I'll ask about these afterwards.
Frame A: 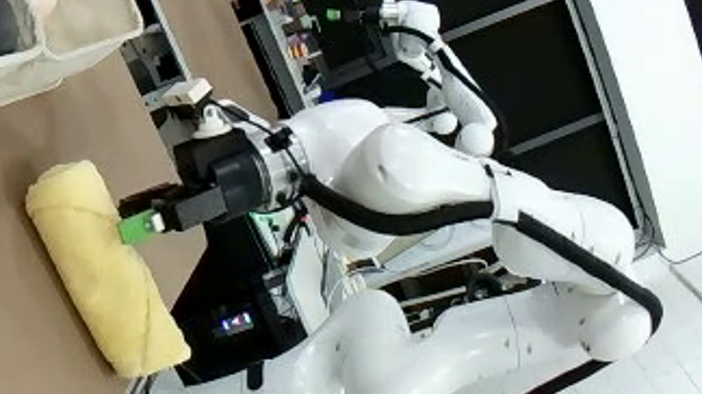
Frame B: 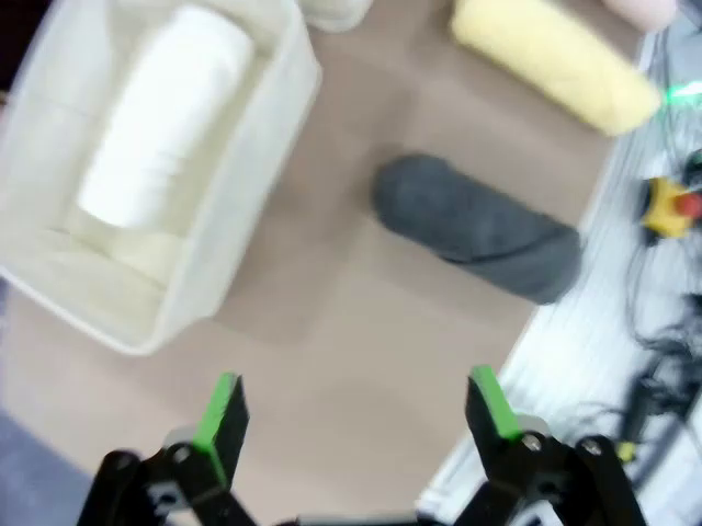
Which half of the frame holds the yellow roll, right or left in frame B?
right
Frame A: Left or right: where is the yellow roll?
left
